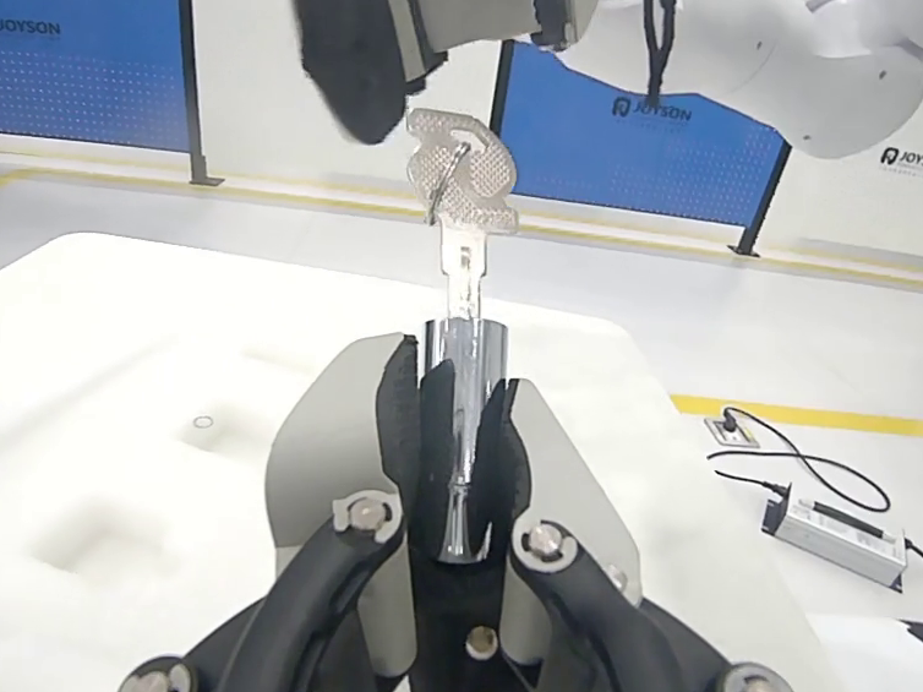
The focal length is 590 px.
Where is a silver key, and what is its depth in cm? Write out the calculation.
Pixel: (462, 173)
Endpoints: (460, 114), (466, 317)
Size in pixels = √((466 − 460)² + (317 − 114)²) = 203 px
Actual size ≈ 4.6 cm
Depth = focal length × actual size / size in pixels = 590 × 4.6 / 203 = 13.4 cm
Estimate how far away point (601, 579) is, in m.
0.083
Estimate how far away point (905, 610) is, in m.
1.172
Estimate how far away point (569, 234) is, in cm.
307.8
